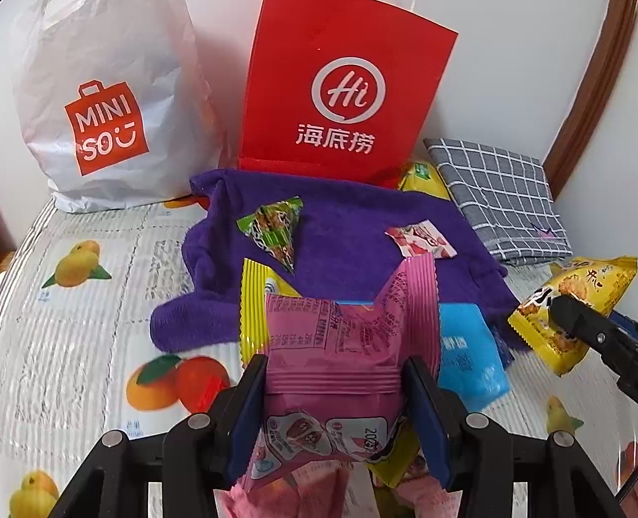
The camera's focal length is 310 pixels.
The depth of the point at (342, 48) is 11 inches.
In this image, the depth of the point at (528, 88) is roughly 18 inches.
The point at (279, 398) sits 4 inches from the camera.
